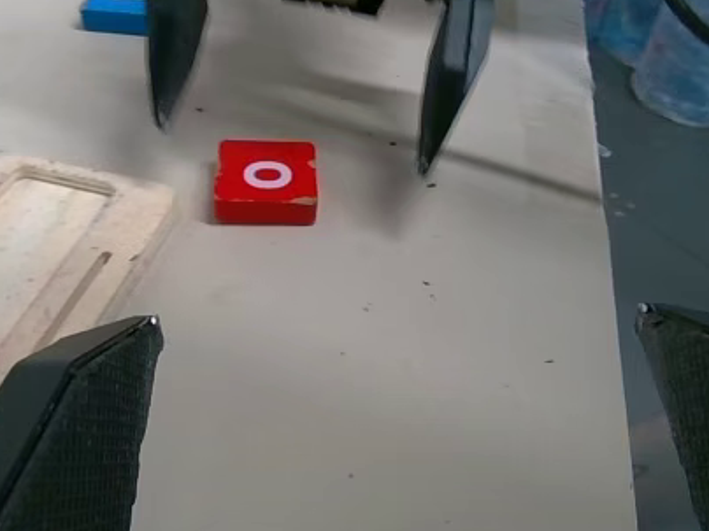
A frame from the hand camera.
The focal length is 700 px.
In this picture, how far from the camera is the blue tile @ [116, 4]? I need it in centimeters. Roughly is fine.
28 cm
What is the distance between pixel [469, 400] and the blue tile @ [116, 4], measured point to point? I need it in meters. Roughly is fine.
0.22 m
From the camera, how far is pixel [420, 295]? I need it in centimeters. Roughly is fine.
19 cm
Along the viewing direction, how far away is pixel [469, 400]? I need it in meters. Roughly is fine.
0.17 m
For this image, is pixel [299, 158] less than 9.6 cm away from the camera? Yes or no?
No
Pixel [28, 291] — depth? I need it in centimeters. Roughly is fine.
18 cm
